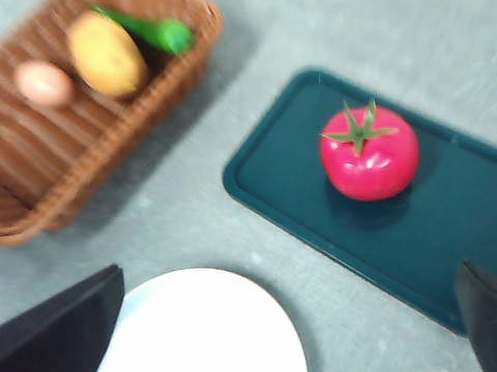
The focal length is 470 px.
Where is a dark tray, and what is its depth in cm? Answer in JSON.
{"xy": [447, 230], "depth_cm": 39.4}
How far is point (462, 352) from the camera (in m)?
0.356
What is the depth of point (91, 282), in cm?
10.9
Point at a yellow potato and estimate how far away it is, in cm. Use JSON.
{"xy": [106, 53], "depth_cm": 44.5}
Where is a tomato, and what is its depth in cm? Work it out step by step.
Position in the image: (368, 153)
Edges: (323, 163), (419, 142)
Size in the image = sqrt((419 - 323)^2 + (163 - 142)^2) = 98 px
Physical size ≈ 7.8 cm
Distance from the camera = focal length * physical size / size in the image = 470 * 7.8 / 98 = 37.4 cm
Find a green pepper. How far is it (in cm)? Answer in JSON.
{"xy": [164, 33], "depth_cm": 43.6}
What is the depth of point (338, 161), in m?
0.372
